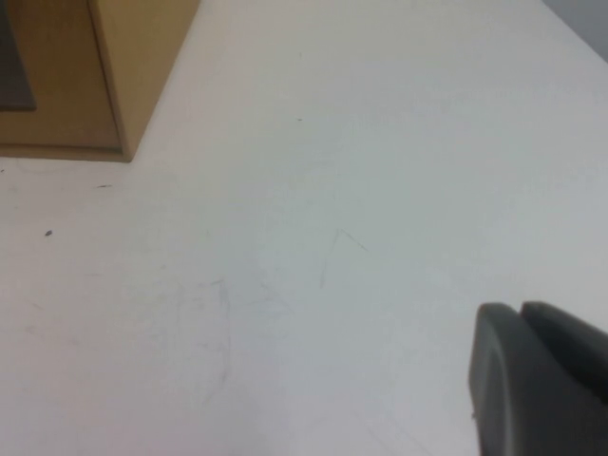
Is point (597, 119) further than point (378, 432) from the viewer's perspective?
Yes

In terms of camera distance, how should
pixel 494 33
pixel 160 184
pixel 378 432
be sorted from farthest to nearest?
pixel 494 33 > pixel 160 184 > pixel 378 432

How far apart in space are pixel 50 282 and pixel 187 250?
0.064 m

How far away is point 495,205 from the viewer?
1.069ft

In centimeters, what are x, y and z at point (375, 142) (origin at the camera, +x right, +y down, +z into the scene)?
(5.0, -5.8, 36.4)

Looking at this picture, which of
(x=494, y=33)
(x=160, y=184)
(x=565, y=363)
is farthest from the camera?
(x=494, y=33)

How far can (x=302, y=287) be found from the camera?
27.4cm

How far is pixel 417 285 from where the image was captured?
0.279 metres

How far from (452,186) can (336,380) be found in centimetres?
15.0

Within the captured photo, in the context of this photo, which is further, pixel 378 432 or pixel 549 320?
pixel 378 432

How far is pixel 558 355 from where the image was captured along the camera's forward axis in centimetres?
9.1

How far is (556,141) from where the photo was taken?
37.7 centimetres

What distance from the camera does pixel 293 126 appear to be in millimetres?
373

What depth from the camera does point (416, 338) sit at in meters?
0.256

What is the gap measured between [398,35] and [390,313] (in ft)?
0.978

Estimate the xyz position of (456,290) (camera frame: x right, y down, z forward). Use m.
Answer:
(0.077, 0.027, 0.278)

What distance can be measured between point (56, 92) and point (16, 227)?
0.074 m

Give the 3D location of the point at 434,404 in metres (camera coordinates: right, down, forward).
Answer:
(0.056, 0.068, 0.232)

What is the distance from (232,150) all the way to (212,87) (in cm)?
7.7

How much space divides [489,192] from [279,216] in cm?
12.4

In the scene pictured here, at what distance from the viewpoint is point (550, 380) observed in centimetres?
8.2

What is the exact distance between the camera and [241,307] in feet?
0.865

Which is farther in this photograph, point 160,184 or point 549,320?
point 160,184
